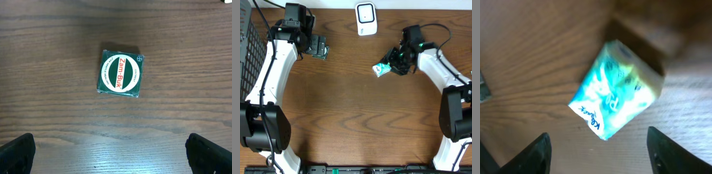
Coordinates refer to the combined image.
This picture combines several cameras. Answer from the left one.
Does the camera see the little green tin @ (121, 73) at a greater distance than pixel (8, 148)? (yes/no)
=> Yes
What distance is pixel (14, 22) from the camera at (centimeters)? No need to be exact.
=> 26 cm
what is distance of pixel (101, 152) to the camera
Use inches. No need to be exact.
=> 10 in
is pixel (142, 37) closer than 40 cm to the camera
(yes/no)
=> Yes
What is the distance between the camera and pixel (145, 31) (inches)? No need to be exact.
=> 10 in
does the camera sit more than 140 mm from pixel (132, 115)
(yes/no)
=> Yes
